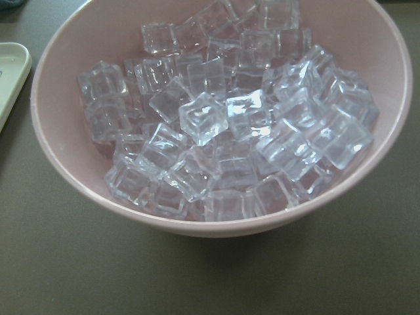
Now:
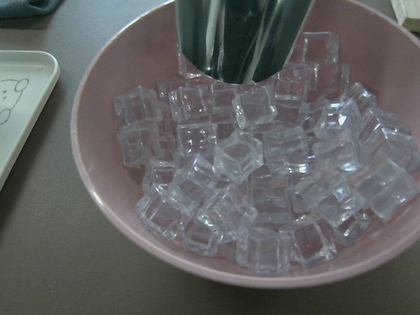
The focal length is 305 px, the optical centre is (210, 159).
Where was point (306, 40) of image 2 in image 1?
[266, 8]
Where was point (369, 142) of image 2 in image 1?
[329, 100]
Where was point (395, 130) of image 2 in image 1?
[354, 86]
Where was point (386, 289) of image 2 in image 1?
[357, 244]
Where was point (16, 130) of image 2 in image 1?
out of view
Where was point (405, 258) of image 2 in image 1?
[375, 214]
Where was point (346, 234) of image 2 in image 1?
[310, 191]
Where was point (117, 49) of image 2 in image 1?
[77, 26]
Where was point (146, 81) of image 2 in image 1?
[111, 58]
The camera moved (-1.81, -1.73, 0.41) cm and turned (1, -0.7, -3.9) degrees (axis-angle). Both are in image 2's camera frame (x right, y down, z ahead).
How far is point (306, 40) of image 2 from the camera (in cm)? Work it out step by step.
Same point in image 1: (266, 8)
Lens distortion: small
Corrected for the turn = (266, 8) rotated by (-1, 0.7, 3.9) degrees = (279, 18)
Shift in x = 279 - 306 = -27 px
Pixels from centre = 279 - 210 = 69 px
Depth = (focal length * move right - pixels from centre * move ahead) / shift = (305 * (-1.81) - 69 * 0.41) / (-27) = (-552.05 - 28.29) / (-27) = -580.34 / (-27) = 21.5 cm
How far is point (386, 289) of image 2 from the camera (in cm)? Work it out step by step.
Same point in image 1: (357, 244)
Lens distortion: small
Corrected for the turn = (357, 244) rotated by (-1, 0.7, 3.9) degrees = (356, 260)
Shift in x = 356 - 386 = -30 px
Pixels from centre = 356 - 210 = 146 px
Depth = (focal length * move right - pixels from centre * move ahead) / shift = (305 * (-1.81) - 146 * 0.41) / (-30) = (-552.05 - 59.86) / (-30) = -611.91 / (-30) = 20.4 cm
